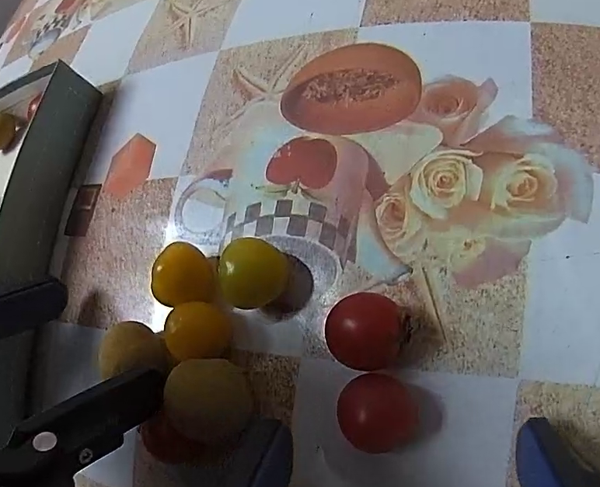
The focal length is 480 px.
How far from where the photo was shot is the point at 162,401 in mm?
143

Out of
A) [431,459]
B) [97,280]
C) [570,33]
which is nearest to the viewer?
[431,459]

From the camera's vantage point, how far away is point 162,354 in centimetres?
15.5

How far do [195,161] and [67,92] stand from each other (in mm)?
94

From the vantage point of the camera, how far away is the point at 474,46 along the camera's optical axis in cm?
15.4

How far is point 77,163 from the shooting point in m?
0.228

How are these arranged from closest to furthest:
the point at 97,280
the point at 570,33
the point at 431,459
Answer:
the point at 431,459, the point at 570,33, the point at 97,280

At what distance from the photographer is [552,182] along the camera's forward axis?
128 millimetres

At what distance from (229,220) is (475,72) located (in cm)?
10.0

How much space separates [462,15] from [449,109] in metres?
0.045

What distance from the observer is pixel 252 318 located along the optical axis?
0.156 m

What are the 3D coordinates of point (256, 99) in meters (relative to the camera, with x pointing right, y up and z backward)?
(-0.019, 0.057, -0.186)

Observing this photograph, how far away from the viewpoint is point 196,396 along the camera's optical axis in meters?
0.133

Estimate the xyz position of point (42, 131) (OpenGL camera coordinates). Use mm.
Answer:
(-127, 57, -204)

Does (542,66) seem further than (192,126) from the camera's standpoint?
No

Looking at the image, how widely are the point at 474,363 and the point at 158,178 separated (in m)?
0.144

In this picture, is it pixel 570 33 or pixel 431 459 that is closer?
pixel 431 459

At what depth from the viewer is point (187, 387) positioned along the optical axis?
13.5 cm

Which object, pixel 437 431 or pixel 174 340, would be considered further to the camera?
pixel 174 340

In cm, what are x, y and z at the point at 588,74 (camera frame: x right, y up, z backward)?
(9.3, 6.2, -13.4)

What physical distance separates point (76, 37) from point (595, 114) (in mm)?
312

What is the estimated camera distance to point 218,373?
137 mm

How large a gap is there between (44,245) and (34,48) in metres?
0.208
